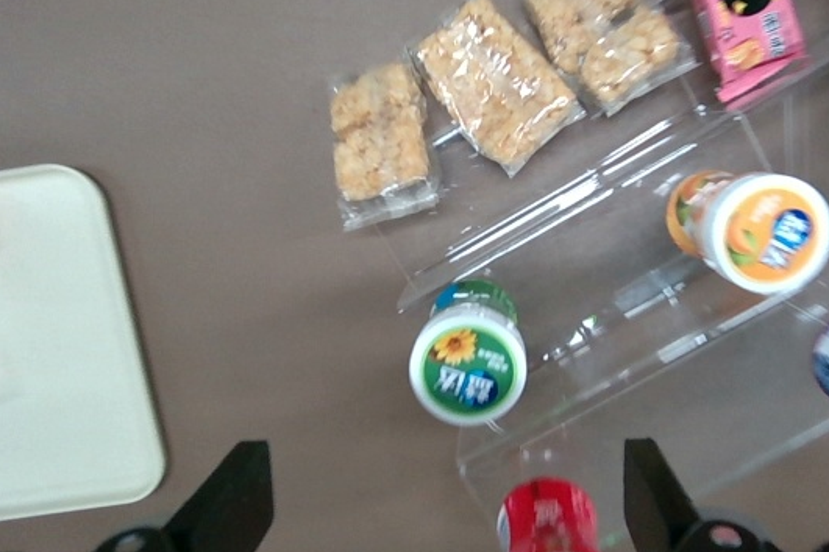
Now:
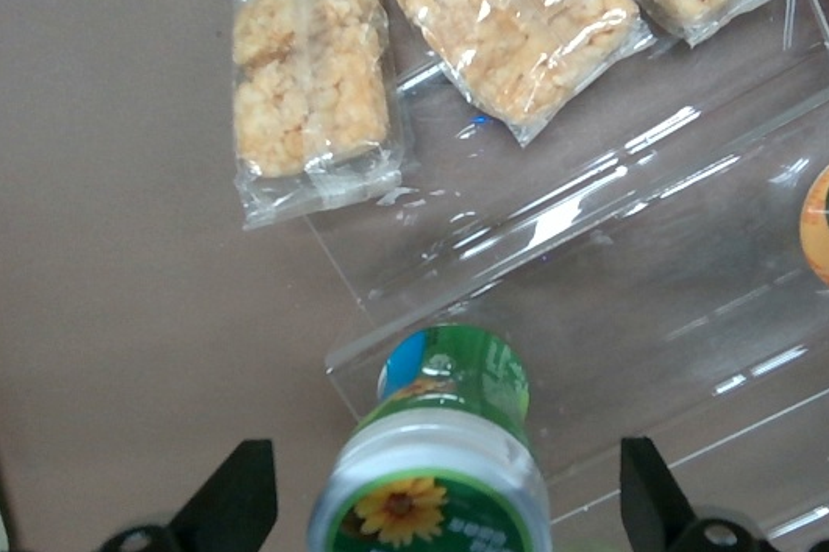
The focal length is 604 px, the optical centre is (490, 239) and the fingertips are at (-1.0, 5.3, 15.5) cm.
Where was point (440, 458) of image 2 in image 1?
[473, 321]
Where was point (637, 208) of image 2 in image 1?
[578, 210]
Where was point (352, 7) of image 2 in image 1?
[405, 95]
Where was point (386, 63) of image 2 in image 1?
[425, 128]
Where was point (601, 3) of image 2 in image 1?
[554, 93]
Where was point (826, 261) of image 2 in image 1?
[677, 236]
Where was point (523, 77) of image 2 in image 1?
[510, 136]
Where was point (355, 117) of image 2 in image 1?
[410, 163]
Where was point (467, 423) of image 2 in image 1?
[485, 309]
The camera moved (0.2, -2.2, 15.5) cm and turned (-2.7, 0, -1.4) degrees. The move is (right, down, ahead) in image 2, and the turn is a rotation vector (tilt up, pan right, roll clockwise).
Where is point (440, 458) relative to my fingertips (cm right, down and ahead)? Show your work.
Match in image 1: (473, 321)
Lens distortion: small
With the camera's turn undone = (473, 321) rotated by (2.7, 0, 1.4) degrees = (471, 292)
Disparity in y = 292 - 458 = -166 px
Pixels from centre = 292 - 239 = 53 px
Depth = (focal length × move down - pixels from centre × move ahead) / disparity = (604 × (-2.2) - 53 × 15.5) / (-166) = (-1328.8 - 821.5) / (-166) = -2150.3 / (-166) = 13.0 cm
Right of the camera = (x - centre x) × depth / focal length = (440 - 490) × 13.0 / 604 = -1.1 cm
Down from the camera = (y - centre y) × depth / focal length = (458 - 239) × 13.0 / 604 = 4.7 cm
Offset = (right, down, depth) - fingertips = (-1.1, 4.7, 13.0) - (-1.0, 5.3, 15.5) = (-0.1, -0.6, -2.5) cm
Is that point where the fingertips would close? yes
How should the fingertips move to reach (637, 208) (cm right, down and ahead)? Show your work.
Match in image 1: (578, 210)
Lens distortion: small
With the camera's turn undone = (578, 210) rotated by (2.7, 0, 1.4) degrees = (579, 184)
Disparity in x = 579 - 637 = -58 px
Pixels from centre = 579 - 490 = 89 px
Depth = (focal length × move right - pixels from centre × move ahead) / disparity = (604 × 0.2 - 89 × 15.5) / (-58) = (120.8 - 1379.5) / (-58) = -1258.7 / (-58) = 21.7 cm
Right of the camera = (x - centre x) × depth / focal length = (637 - 490) × 21.7 / 604 = 5.3 cm
Down from the camera = (y - centre y) × depth / focal length = (208 - 239) × 21.7 / 604 = -1.1 cm
Offset = (right, down, depth) - fingertips = (5.3, -1.1, 21.7) - (-1.0, 5.3, 15.5) = (6.3, -6.4, 6.2) cm
Is that point where the fingertips would close? no
